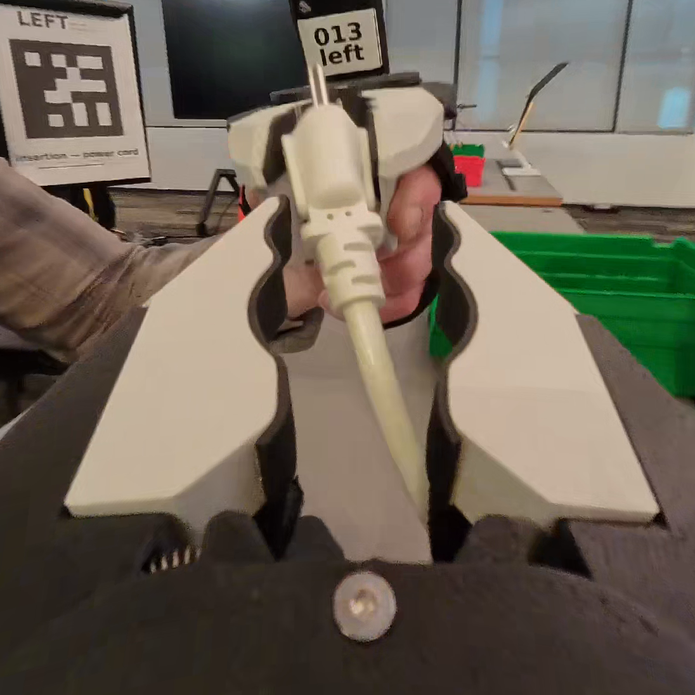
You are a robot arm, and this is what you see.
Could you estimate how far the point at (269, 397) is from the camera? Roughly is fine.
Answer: 3 in.
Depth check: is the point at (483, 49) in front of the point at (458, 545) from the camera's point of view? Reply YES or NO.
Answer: NO
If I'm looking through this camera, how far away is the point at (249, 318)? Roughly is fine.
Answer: Its depth is about 4 in.
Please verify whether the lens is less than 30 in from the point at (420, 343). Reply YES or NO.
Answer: YES
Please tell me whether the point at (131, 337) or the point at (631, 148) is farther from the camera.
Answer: Looks like the point at (631, 148).
